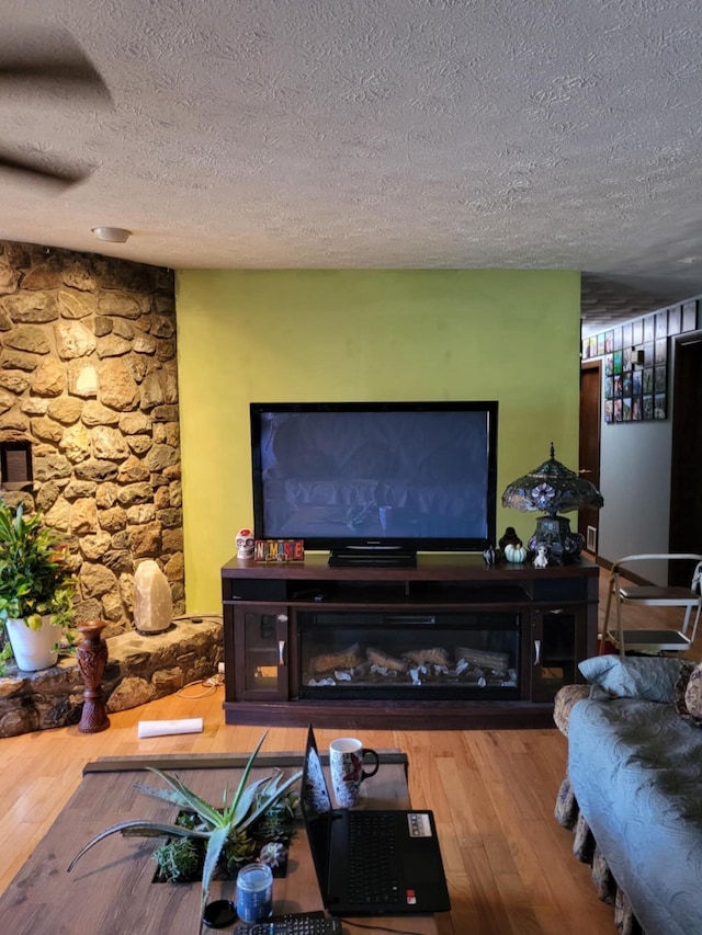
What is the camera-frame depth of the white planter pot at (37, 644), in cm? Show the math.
Edges: (7, 632), (62, 632)
True size across the view ≈ 25.3 cm
Apparent size = 62 − 7 = 55 px
Focal length ≈ 680 px
Distance from the camera = focal length × true size ÷ apparent size = 680 × 25.3 ÷ 55 = 312.8 cm
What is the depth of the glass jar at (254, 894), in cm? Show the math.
Edges: (254, 863), (253, 925)
True size across the view ≈ 12.0 cm
Apparent size = √((254 − 253)² + (925 − 863)²) = 62 px
Distance from the camera = focal length × true size ÷ apparent size = 680 × 12.0 ÷ 62 = 131.6 cm
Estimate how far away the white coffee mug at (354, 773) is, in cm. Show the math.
Edges: (350, 737), (350, 808)
True size across the view ≈ 18.0 cm
Apparent size = 808 − 737 = 71 px
Distance from the camera = focal length × true size ÷ apparent size = 680 × 18.0 ÷ 71 = 172.4 cm
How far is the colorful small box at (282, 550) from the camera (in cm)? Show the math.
Edges: (253, 551), (304, 551)
True size across the view ≈ 23.9 cm
Apparent size = 304 − 253 = 51 px
Distance from the camera = focal length × true size ÷ apparent size = 680 × 23.9 ÷ 51 = 318.7 cm
